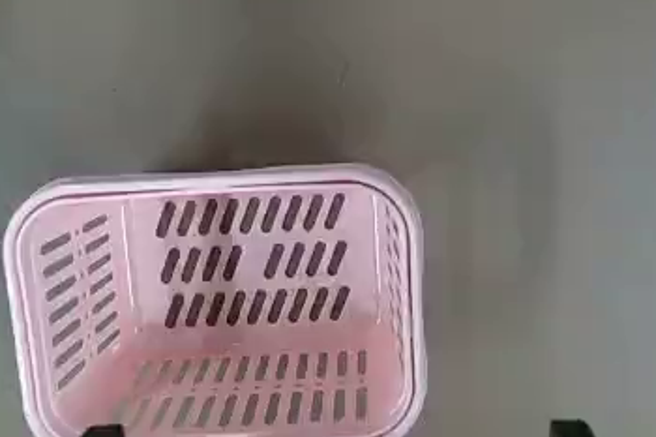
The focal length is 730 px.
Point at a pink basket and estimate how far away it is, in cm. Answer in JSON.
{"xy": [229, 314], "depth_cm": 63.6}
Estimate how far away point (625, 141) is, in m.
0.616
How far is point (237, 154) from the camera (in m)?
0.617
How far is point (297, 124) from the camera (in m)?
0.613
